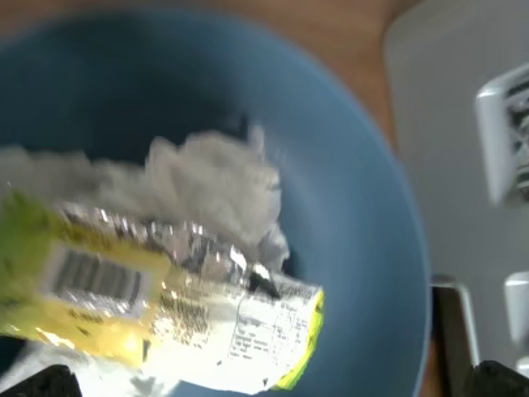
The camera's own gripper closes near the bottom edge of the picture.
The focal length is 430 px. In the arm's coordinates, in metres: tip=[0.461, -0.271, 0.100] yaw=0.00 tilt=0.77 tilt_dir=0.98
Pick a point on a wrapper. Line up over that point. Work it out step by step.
Wrapper: at (150, 307)
Where the gripper would land: (183, 355)
Gap right in the picture ≈ -0.013 m
Gap up in the picture ≈ 0.017 m
Picture right, in the arm's axes = (cos(yaw), sin(yaw)) = (cos(0.00), sin(0.00)) = (1.000, 0.000)
Picture up, in the arm's axes = (-sin(yaw), cos(yaw)) = (0.000, 1.000)
Move = gap right × picture right + gap up × picture up = -0.013 × (1.000, 0.000) + 0.017 × (0.000, 1.000) = (-0.013, 0.017) m
New position = tip + move = (0.461, -0.271) + (-0.013, 0.017) = (0.448, -0.254) m
Distance to move = √((-0.013)² + 0.017²) = 0.021 m
Lined up to begin with (within 0.02 m)? 0.021 ≥ 0.02, so no
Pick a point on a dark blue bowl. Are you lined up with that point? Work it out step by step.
Dark blue bowl: at (378, 301)
Where the gripper would land: (183, 355)
Gap right in the picture ≈ 0.090 m
Gap up in the picture ≈ 0.020 m
Picture right, in the arm's axes = (cos(yaw), sin(yaw)) = (cos(0.00), sin(0.00)) = (1.000, 0.000)
Picture up, in the arm's axes = (-sin(yaw), cos(yaw)) = (0.000, 1.000)
Move = gap right × picture right + gap up × picture up = 0.090 × (1.000, 0.000) + 0.020 × (0.000, 1.000) = (0.090, 0.020) m
New position = tip + move = (0.461, -0.271) + (0.090, 0.020) = (0.551, -0.251) m
Distance to move = √(0.090² + 0.020²) = 0.092 m
Lined up (within 0.02 m)? 0.092 ≥ 0.02, so no
